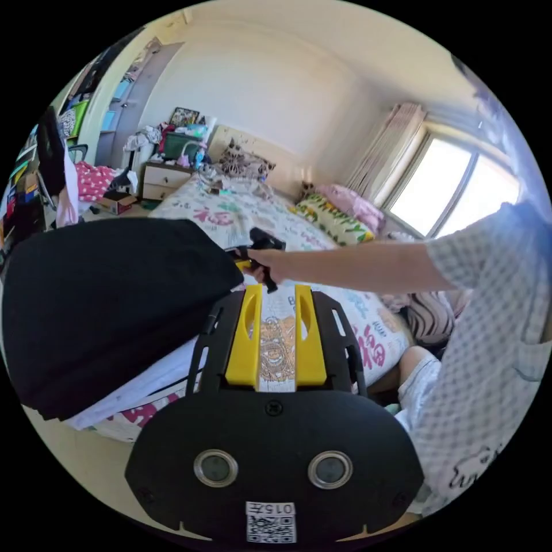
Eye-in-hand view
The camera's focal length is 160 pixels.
Depth-wise, of the spot at pixel (200, 154) and the spot at pixel (291, 230), the nearer is the spot at pixel (291, 230).
From the lens, the spot at pixel (379, 355) is about four hundred eighty-eight millimetres away.
Along the camera's viewing axis, the spot at pixel (309, 306) is ninety-eight millimetres out.
Checking the spot at pixel (393, 329) against the spot at pixel (344, 171), the one with less depth is the spot at pixel (393, 329).
The camera sees the spot at pixel (340, 163) at a depth of one thousand eight hundred sixty-three millimetres.
